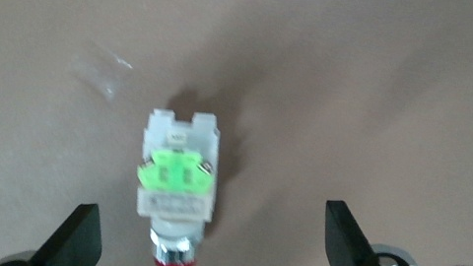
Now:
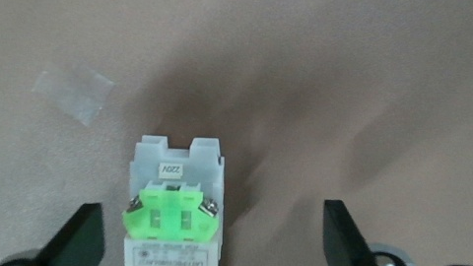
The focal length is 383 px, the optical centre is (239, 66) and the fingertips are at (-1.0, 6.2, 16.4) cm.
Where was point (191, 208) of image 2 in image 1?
[192, 167]
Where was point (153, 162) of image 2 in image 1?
[163, 130]
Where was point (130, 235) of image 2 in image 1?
[143, 186]
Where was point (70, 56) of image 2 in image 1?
[98, 44]
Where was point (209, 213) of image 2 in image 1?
[205, 171]
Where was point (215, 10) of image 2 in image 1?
[217, 12]
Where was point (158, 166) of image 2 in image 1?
[166, 133]
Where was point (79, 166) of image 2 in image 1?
[101, 132]
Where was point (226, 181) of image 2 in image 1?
[219, 150]
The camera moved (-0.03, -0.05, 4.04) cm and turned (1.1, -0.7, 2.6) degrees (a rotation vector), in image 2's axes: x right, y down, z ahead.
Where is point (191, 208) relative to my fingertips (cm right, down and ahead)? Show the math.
In image 1: (192, 167)
Lens distortion: small
Without the rotation = (192, 167) rotated by (-1.1, 0.7, -2.6) degrees = (201, 177)
Shift in y = 177 - 208 = -31 px
Pixels from centre = 177 - 66 = 111 px
Depth = (focal length * move down - pixels from centre * move ahead) / shift = (383 * (-0.05) - 111 * 4.04) / (-31) = (-19.15 - 448.44) / (-31) = -467.59 / (-31) = 15.1 cm
Right of the camera = (x - centre x) * depth / focal length = (191 - 239) * 15.1 / 383 = -1.9 cm
Down from the camera = (y - centre y) * depth / focal length = (208 - 66) * 15.1 / 383 = 5.6 cm
Offset = (right, down, depth) - fingertips = (-1.9, 5.6, 15.1) - (-1.0, 6.2, 16.4) = (-0.9, -0.6, -1.3) cm
Between the fingers? yes
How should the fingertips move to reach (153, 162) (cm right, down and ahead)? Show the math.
In image 1: (163, 130)
Lens distortion: small
Without the rotation = (163, 130) rotated by (-1.1, 0.7, -2.6) degrees = (171, 141)
Shift in y = 141 - 162 = -21 px
Pixels from centre = 141 - 66 = 75 px
Depth = (focal length * move down - pixels from centre * move ahead) / shift = (383 * (-0.05) - 75 * 4.04) / (-21) = (-19.15 - 303) / (-21) = -322.15 / (-21) = 15.3 cm
Right of the camera = (x - centre x) * depth / focal length = (153 - 239) * 15.3 / 383 = -3.4 cm
Down from the camera = (y - centre y) * depth / focal length = (162 - 66) * 15.3 / 383 = 3.8 cm
Offset = (right, down, depth) - fingertips = (-3.4, 3.8, 15.3) - (-1.0, 6.2, 16.4) = (-2.4, -2.4, -1.1) cm
Between the fingers? no
